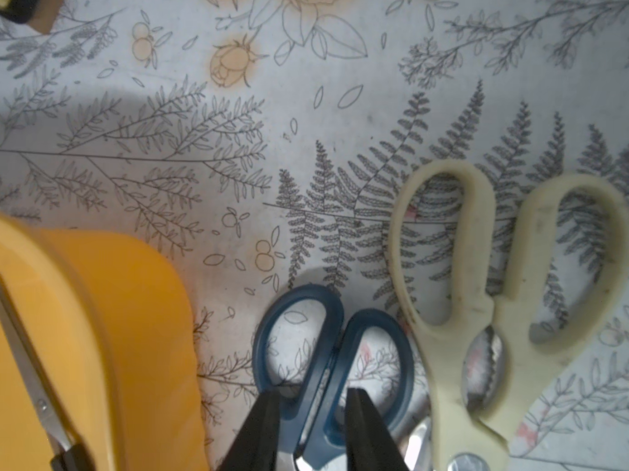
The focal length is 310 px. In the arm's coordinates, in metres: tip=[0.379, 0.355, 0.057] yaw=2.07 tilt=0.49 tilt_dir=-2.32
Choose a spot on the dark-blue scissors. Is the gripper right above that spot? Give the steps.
Dark-blue scissors: pixel (336, 332)
Where the gripper would land: (326, 362)
Error right in the image ≈ 0.004 m
Error up in the image ≈ 0.012 m
Image right, in the arm's axes = (cos(yaw), sin(yaw)) = (cos(2.07), sin(2.07)) = (-0.479, 0.878)
Image up, in the arm's axes = (-sin(yaw), cos(yaw)) = (-0.878, -0.479)
Move = error right × image right + error up × image up = 0.004 × (-0.479, 0.878) + 0.012 × (-0.878, -0.479) = (-0.012, -0.002) m
New position = tip + move = (0.379, 0.355) + (-0.012, -0.002) = (0.367, 0.353) m
Length of the move = √((-0.012)² + (-0.002)²) = 0.012 m
Lined up (within 0.02 m)? 0.012 < 0.02, so yes
